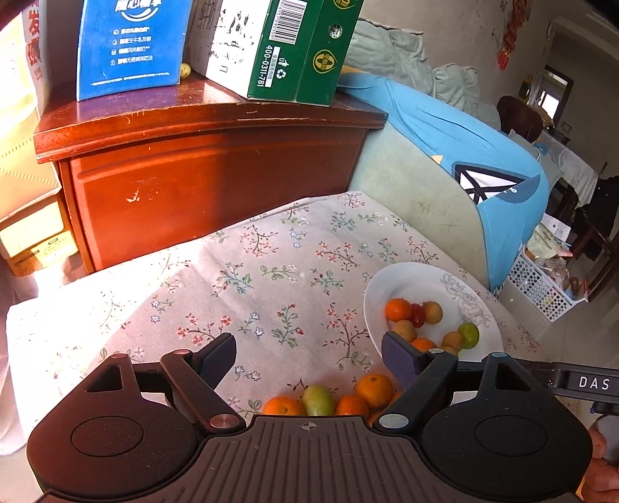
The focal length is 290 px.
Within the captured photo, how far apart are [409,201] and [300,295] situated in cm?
27.0

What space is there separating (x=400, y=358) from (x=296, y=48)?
0.303 meters

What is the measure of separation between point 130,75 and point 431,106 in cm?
42.5

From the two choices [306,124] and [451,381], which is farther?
[306,124]

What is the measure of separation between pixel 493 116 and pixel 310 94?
1.668 meters

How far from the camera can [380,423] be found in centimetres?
6.0

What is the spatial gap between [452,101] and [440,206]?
0.794 m

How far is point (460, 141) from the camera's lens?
36.1 cm

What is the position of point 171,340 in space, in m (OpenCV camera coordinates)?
(-0.129, 0.067, 0.241)

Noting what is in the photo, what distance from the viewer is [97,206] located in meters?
0.230

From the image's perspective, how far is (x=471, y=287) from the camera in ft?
1.288

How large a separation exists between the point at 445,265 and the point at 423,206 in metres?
0.106

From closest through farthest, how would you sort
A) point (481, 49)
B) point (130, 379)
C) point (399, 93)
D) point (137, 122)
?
point (130, 379) < point (137, 122) < point (399, 93) < point (481, 49)

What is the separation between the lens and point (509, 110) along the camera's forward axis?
1.406 m

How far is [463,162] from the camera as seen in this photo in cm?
37.0

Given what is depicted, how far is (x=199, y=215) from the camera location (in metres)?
0.336

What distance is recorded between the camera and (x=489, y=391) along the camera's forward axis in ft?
0.213

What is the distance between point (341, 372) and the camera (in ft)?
0.870

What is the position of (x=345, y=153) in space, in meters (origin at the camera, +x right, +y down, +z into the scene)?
(0.059, -0.191, 0.454)

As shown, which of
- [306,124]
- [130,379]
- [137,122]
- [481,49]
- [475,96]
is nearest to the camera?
[130,379]

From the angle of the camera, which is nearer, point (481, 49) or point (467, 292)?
point (467, 292)

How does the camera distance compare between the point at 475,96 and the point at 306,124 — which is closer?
the point at 306,124

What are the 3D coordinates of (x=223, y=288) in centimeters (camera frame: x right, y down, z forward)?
(-9.3, 2.2, 30.0)
